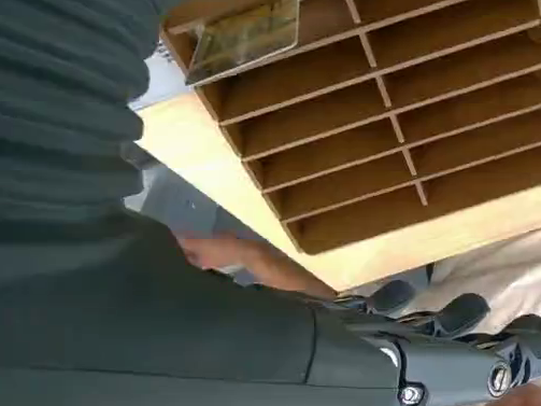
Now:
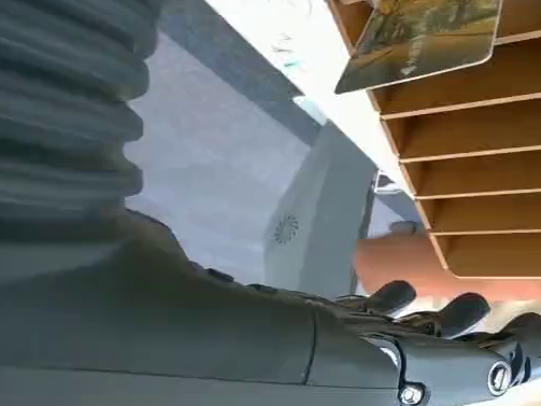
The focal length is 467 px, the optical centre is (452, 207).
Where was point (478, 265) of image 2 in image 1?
[325, 241]
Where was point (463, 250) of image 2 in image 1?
[311, 230]
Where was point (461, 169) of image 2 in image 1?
[296, 160]
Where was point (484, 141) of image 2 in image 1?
[308, 130]
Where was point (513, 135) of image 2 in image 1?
[330, 120]
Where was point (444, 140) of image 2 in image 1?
[277, 136]
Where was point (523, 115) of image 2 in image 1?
[334, 106]
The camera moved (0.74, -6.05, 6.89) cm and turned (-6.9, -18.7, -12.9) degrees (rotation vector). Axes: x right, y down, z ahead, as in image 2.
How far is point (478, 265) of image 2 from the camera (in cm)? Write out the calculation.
Match in image 1: (325, 241)
Lens distortion: small
Corrected for the turn = (325, 241) rotated by (6.9, 18.7, 12.9) degrees = (481, 173)
Shift in y = 173 - 265 = -92 px
Pixels from centre = 173 - 207 = -34 px
Depth = (focal length * move down - pixels from centre * move ahead) / shift = (467 * (-6.05) - (-34) * 6.89) / (-92) = (-2825.35 - (-234.26)) / (-92) = -2591.09 / (-92) = 28.2 cm
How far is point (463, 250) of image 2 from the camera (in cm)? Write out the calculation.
Match in image 1: (311, 230)
Lens distortion: small
Corrected for the turn = (311, 230) rotated by (6.9, 18.7, 12.9) degrees = (471, 160)
Shift in y = 160 - 250 = -90 px
Pixels from centre = 160 - 207 = -47 px
Depth = (focal length * move down - pixels from centre * move ahead) / shift = (467 * (-6.05) - (-47) * 6.89) / (-90) = (-2825.35 - (-323.83)) / (-90) = -2501.52 / (-90) = 27.8 cm
